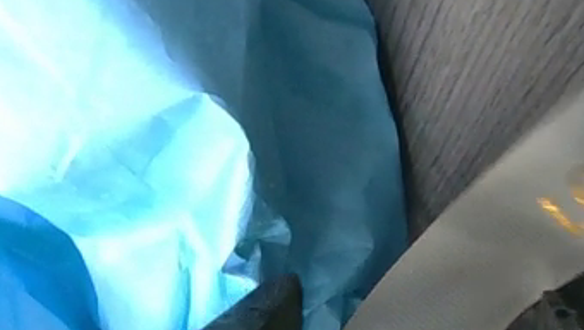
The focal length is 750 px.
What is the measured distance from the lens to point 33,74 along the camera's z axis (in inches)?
5.25

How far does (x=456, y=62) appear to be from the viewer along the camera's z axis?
148mm

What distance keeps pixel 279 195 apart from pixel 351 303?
38mm

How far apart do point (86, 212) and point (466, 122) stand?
0.08 metres

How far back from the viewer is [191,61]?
5.17 inches

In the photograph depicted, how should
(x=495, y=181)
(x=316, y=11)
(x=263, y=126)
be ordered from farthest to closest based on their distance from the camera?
(x=316, y=11), (x=263, y=126), (x=495, y=181)

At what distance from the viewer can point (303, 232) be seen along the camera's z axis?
0.540ft

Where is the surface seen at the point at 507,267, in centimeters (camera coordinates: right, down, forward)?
(3.9, 1.8, 12.8)

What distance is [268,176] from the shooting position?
0.15 m

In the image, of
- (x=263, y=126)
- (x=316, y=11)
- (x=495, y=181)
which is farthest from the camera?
(x=316, y=11)

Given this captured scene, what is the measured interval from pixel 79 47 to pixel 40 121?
0.053 feet

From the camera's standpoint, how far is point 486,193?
4.84 inches

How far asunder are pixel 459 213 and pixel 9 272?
129 mm

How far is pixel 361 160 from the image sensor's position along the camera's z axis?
17.4 cm

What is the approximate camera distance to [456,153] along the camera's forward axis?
16.1 cm

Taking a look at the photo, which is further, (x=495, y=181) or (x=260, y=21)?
(x=260, y=21)

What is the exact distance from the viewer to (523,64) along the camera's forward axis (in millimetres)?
127

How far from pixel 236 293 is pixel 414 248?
0.04 m

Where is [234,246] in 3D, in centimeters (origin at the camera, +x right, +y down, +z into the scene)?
(-1.1, 1.6, 15.0)

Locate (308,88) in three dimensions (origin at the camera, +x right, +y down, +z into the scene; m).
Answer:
(0.004, -0.017, 0.167)

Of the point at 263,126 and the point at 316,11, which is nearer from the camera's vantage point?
the point at 263,126

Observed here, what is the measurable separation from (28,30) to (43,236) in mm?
89
